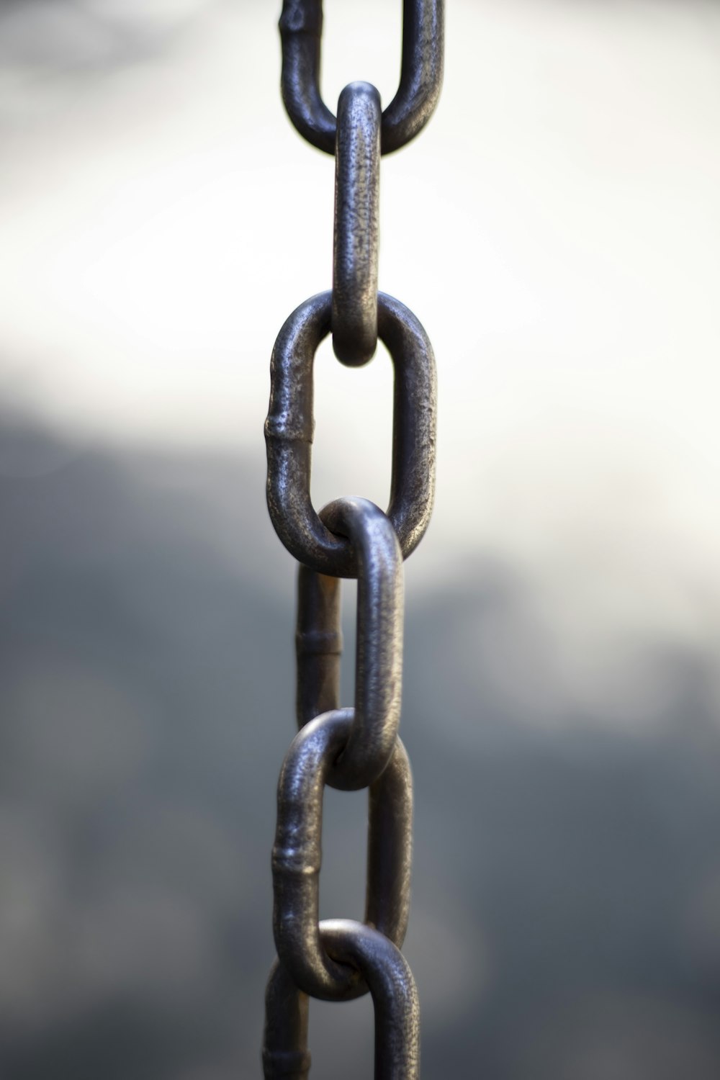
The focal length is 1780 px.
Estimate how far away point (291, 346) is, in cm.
29.2
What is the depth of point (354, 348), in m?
0.29
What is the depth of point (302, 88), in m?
0.30
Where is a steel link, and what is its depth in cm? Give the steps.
Position in the image: (367, 646)
Opposite edges: (354, 788), (358, 499)
Size in pixels = sqrt((358 - 354)^2 + (788 - 499)^2) = 289 px
True size: about 4.5 cm
Depth = focal length * true size / size in pixels = 1780 * 4.5 / 289 = 27.7 cm
